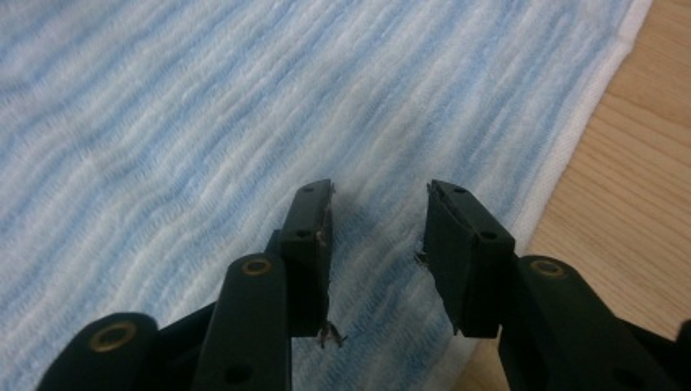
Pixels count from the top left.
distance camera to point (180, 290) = 10.6 cm
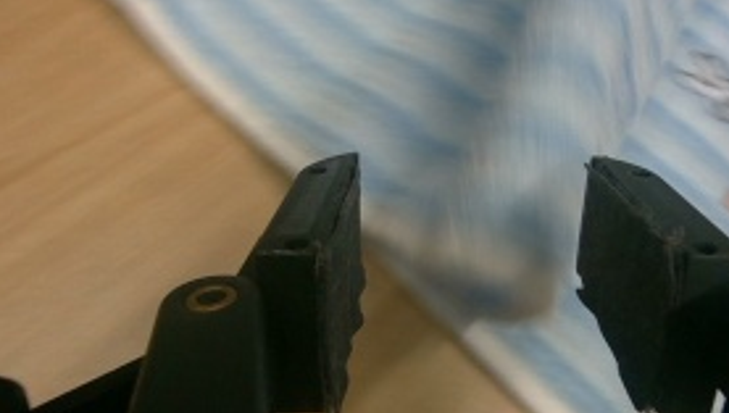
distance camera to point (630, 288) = 8.3 cm
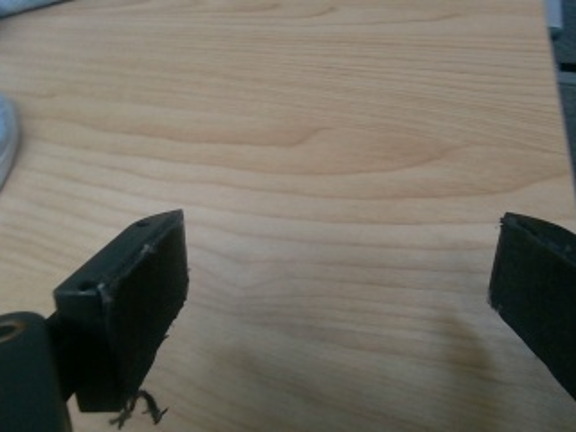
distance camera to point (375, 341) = 10.9 cm
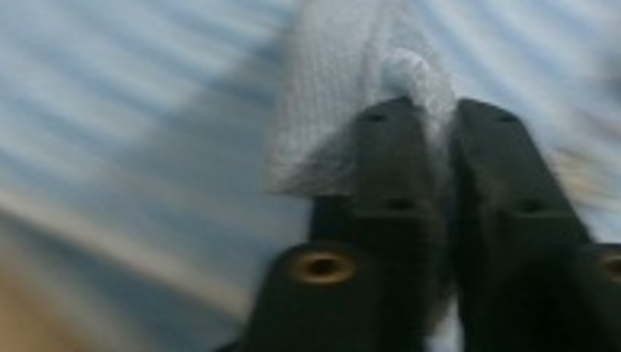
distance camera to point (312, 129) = 13.2 cm
